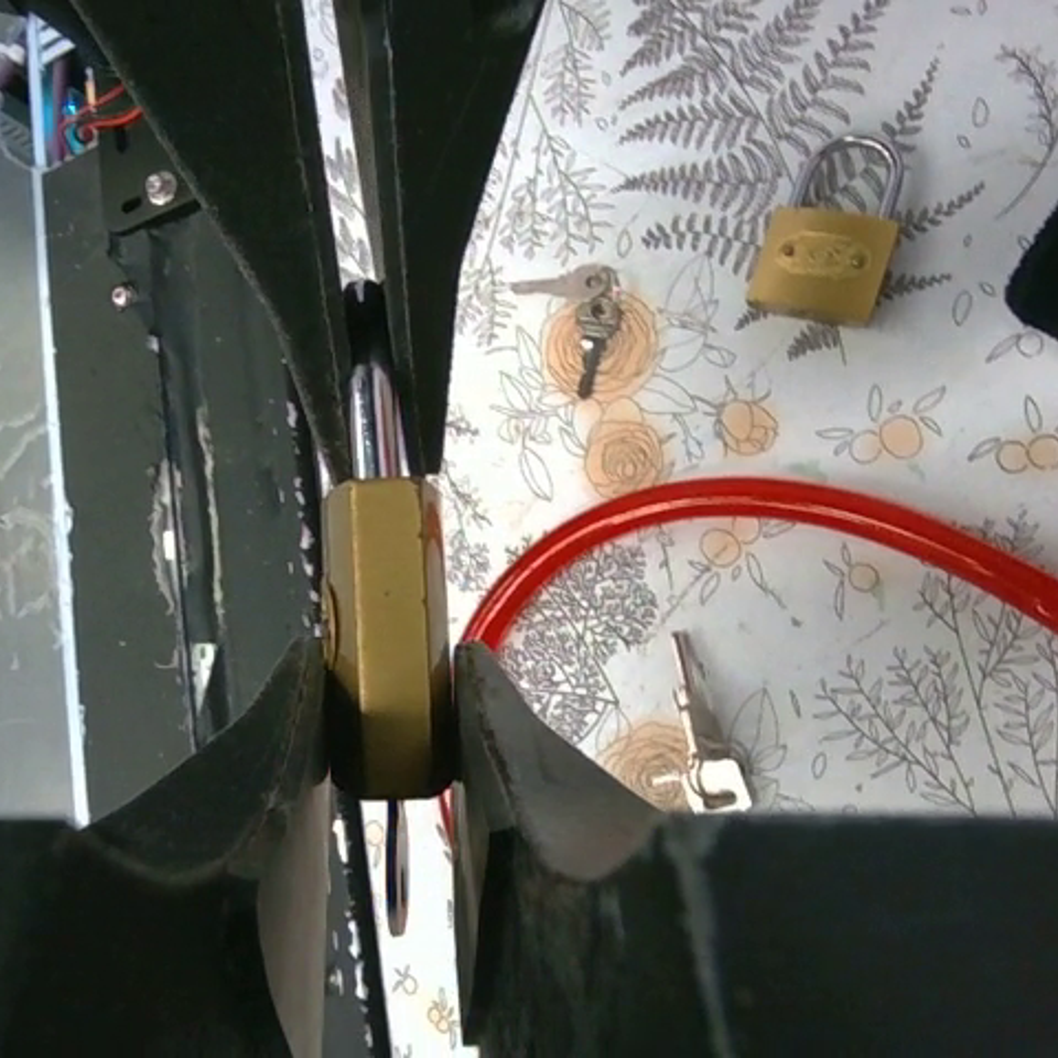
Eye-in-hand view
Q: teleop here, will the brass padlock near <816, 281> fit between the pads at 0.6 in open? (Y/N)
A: N
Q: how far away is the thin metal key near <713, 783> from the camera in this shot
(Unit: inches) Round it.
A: The thin metal key near <713, 783> sits about 11 in away.
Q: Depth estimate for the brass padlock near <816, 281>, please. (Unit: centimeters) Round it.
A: The depth is 28 cm.
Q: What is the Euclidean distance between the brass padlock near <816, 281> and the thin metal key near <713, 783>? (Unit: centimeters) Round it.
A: About 15 cm, straight-line.
